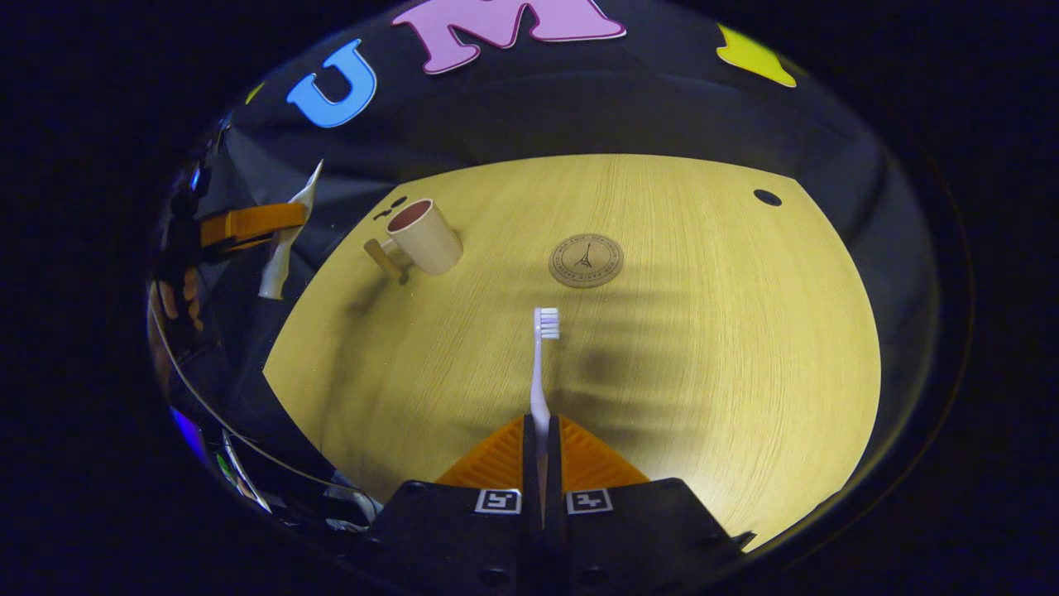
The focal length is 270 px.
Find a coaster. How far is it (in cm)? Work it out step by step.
Location: (586, 260)
Endpoints: (550, 261), (623, 261)
Size in the image = 623 - 550 = 73 px
Actual size ≈ 9.2 cm
Distance from the camera = focal length · actual size / size in the image = 270 · 9.2 / 73 = 34.0 cm
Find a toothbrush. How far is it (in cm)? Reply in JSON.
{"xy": [538, 396], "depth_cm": 14.9}
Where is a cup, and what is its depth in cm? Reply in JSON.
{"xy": [424, 236], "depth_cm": 32.7}
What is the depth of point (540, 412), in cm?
13.7
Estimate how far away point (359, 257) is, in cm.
51.4
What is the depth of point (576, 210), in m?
0.391
